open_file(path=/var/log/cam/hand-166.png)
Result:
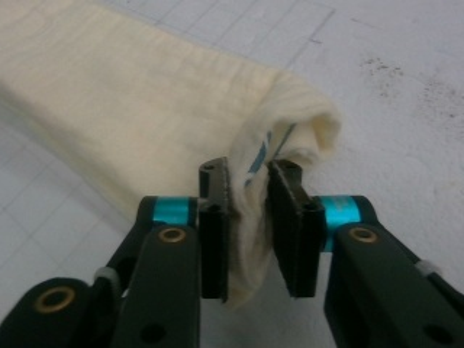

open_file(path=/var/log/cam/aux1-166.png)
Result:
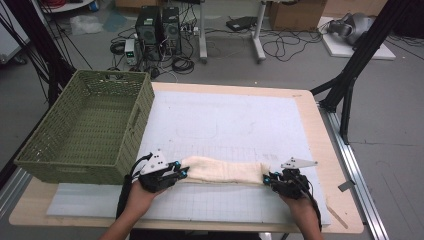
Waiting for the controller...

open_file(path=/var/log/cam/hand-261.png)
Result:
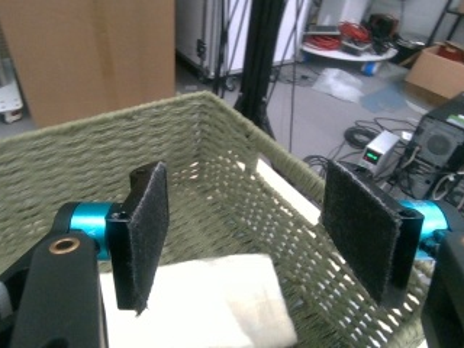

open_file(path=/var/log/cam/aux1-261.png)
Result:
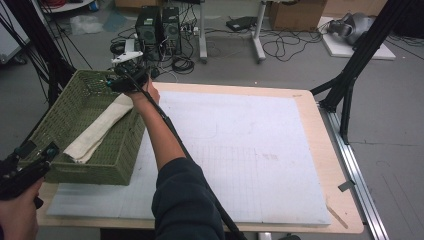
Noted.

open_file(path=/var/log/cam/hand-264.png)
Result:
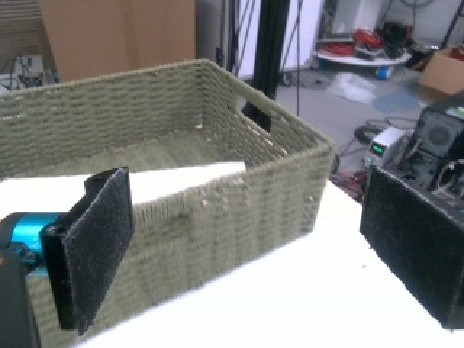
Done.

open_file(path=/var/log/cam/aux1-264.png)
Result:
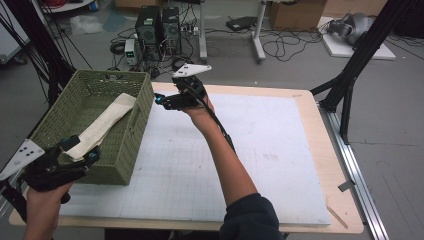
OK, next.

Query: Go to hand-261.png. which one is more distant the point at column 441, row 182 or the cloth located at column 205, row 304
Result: the point at column 441, row 182
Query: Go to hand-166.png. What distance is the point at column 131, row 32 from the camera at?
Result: 145 millimetres
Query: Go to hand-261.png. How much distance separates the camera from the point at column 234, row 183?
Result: 322 millimetres
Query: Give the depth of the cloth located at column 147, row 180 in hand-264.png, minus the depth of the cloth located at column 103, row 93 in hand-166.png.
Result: 266 millimetres
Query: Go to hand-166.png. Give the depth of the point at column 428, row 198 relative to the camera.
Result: 110 millimetres
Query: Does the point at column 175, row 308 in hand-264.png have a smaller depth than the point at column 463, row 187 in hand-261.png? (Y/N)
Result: Y
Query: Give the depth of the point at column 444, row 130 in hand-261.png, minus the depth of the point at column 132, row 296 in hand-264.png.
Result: 979 millimetres
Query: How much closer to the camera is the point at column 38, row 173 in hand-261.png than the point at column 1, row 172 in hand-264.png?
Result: 131 millimetres
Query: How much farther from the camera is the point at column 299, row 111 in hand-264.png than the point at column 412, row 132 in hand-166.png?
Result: 1984 millimetres
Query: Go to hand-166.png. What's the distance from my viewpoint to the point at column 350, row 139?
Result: 123 millimetres
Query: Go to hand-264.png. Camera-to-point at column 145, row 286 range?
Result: 265 millimetres
